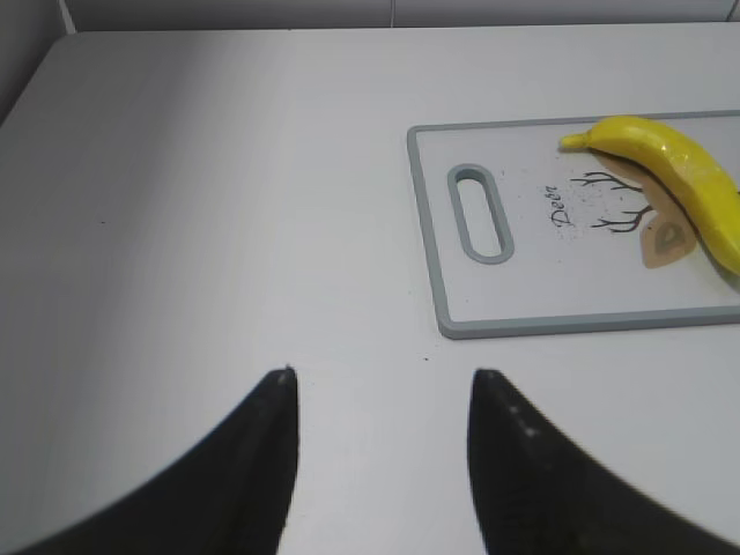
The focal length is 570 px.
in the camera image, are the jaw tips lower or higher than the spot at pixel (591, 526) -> In the camera image, the jaw tips appear higher than the spot at pixel (591, 526).
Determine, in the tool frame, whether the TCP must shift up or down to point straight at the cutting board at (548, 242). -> You'd move down.
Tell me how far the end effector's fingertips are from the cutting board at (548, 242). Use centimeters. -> About 35.0cm from the cutting board at (548, 242).
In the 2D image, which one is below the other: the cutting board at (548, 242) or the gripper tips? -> In the 2D image, the gripper tips are below the cutting board at (548, 242).
